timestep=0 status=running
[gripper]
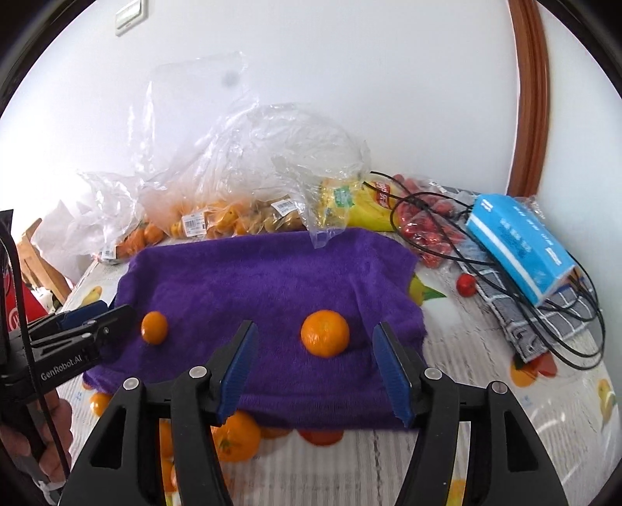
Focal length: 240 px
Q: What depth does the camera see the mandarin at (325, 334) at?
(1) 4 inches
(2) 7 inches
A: 2
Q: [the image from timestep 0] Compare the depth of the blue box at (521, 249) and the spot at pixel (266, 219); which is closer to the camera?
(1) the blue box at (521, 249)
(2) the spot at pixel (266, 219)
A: 1
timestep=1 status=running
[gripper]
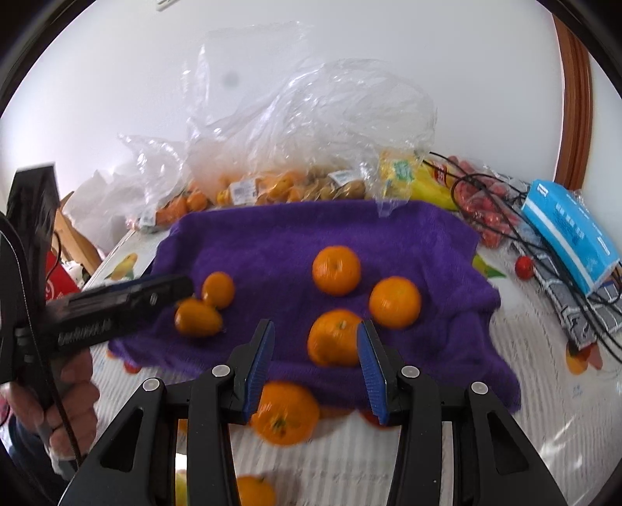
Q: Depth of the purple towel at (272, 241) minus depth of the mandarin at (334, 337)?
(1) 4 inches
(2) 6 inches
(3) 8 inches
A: 2
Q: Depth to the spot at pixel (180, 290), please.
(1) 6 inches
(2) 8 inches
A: 1
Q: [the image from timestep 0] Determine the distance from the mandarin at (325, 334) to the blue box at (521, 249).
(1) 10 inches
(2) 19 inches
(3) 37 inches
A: 1
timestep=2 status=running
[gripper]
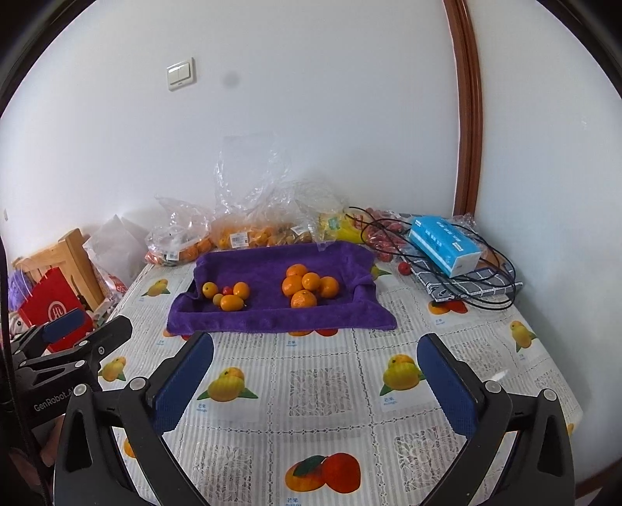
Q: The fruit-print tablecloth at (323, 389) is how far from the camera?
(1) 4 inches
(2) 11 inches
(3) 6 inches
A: 2
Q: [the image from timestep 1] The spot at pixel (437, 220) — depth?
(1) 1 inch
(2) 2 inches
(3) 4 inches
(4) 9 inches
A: 4
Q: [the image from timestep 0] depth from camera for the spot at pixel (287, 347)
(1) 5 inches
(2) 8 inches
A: 2
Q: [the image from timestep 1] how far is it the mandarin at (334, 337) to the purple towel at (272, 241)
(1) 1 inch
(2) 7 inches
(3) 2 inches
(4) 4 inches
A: 2
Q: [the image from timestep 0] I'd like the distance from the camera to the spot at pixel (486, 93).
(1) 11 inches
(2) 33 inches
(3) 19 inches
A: 1
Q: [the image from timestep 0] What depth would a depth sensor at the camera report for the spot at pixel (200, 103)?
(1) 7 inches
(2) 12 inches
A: 2
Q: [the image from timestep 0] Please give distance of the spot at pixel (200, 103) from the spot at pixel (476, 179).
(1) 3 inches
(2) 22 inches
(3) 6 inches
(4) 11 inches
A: 2
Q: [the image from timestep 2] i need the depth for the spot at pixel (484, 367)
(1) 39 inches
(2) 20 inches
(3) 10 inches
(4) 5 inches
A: 3
